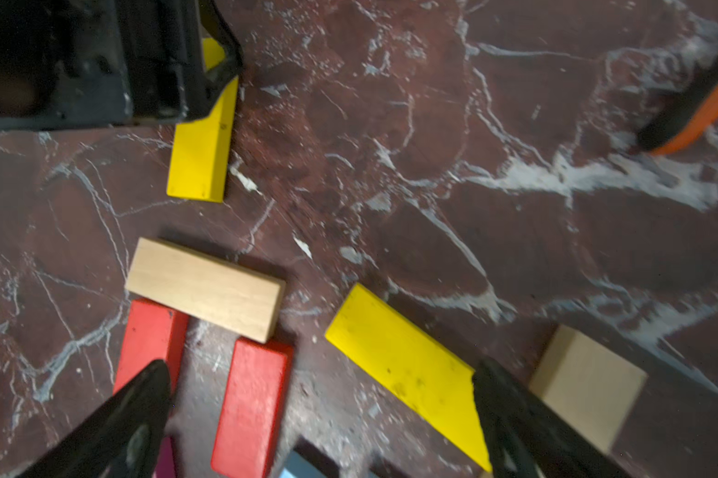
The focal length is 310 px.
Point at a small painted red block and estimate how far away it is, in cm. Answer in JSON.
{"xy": [261, 361], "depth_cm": 16.1}
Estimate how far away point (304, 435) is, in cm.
16.7
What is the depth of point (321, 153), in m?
0.18
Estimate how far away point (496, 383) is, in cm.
8.4
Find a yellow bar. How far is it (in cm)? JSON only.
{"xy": [371, 333], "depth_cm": 15.3}
